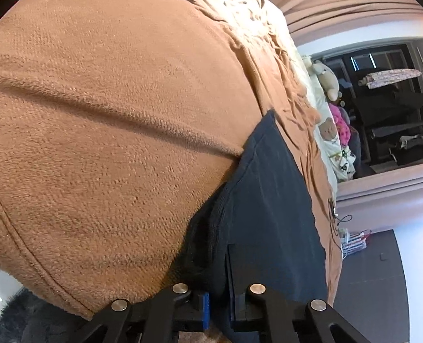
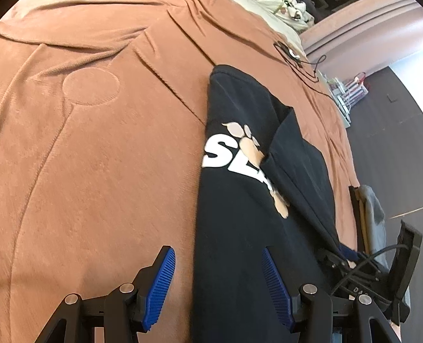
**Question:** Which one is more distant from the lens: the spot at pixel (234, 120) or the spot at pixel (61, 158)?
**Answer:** spot at pixel (234, 120)

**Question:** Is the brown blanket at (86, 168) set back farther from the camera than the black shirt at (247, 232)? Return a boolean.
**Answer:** False

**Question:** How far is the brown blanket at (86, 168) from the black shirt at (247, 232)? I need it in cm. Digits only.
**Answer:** 13.3

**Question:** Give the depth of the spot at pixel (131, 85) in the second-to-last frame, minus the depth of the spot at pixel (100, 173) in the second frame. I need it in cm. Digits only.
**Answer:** -2.0

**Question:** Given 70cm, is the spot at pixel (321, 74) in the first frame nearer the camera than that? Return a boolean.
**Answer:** False

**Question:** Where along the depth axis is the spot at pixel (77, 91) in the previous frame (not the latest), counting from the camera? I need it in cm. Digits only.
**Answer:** 7.4

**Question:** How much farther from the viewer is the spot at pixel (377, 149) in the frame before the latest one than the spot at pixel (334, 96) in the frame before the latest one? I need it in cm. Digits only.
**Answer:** 60.6

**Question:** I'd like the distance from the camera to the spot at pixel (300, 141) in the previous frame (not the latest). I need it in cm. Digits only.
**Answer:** 60.7

